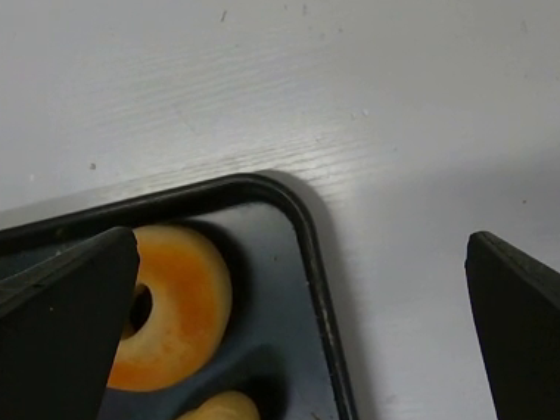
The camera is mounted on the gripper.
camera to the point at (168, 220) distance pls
336 millimeters
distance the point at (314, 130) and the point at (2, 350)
234 millimeters
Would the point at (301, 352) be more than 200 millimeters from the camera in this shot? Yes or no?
Yes
